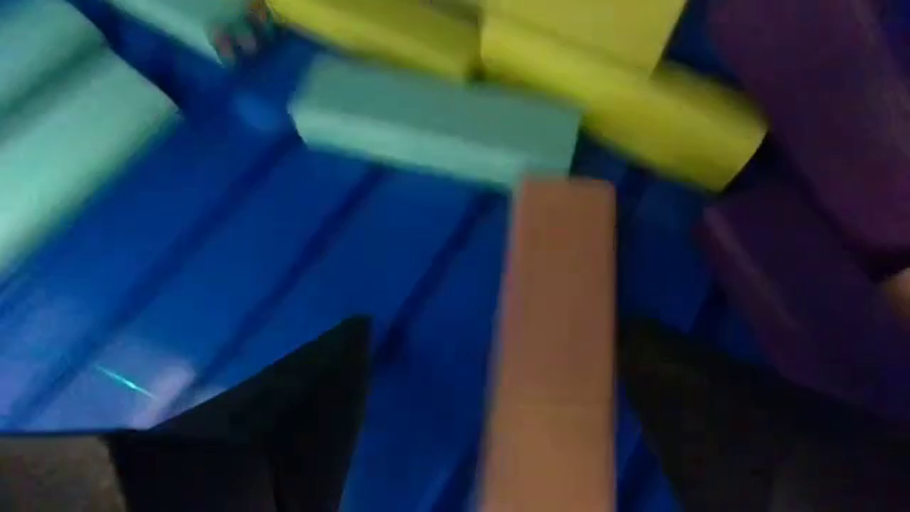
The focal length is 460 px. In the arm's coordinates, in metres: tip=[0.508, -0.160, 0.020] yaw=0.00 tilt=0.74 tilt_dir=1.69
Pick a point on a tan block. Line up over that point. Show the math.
Tan block: pixel (552, 342)
Where the gripper would land: (499, 335)
Gap right in the picture ≈ 0.012 m
Gap up in the picture ≈ -0.004 m
Picture right, in the arm's axes = (cos(yaw), sin(yaw)) = (cos(0.00), sin(0.00)) = (1.000, 0.000)
Picture up, in the arm's axes = (-sin(yaw), cos(yaw)) = (0.000, 1.000)
Move = gap right × picture right + gap up × picture up = 0.012 × (1.000, 0.000) + (-0.004) × (0.000, 1.000) = (0.012, -0.004) m
Goal = tip + move = (0.508, -0.160) + (0.012, -0.004) = (0.520, -0.164) m
Distance to move = √(0.012² + (-0.004)²) = 0.013 m
Lined up to begin with (within 0.02 m)? 0.013 < 0.02, so yes
